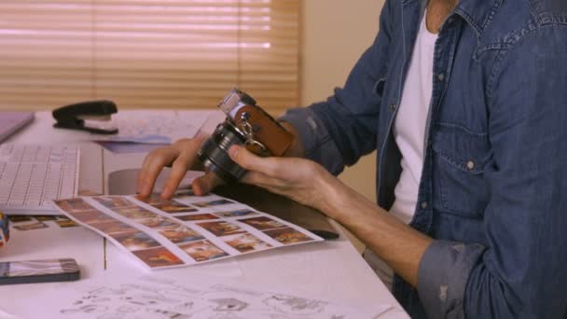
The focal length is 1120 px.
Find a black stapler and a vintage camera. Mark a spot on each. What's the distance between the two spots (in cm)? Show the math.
Black stapler: at (86, 114), depth ≈ 226.9 cm
Vintage camera: at (242, 133), depth ≈ 158.9 cm
Difference across the image ≈ 34.6 cm
Depth difference = 226.9 − 158.9 = 68.0 cm
Distance = √(difference across the image² + depth difference²) = √(34.6² + 68.0²) = 76.3 cm
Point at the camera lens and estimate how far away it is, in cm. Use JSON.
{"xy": [221, 152], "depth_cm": 161.1}
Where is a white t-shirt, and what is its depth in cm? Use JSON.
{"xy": [411, 135], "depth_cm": 175.5}
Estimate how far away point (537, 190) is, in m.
1.428
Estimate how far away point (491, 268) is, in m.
1.479
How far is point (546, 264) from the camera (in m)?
1.440
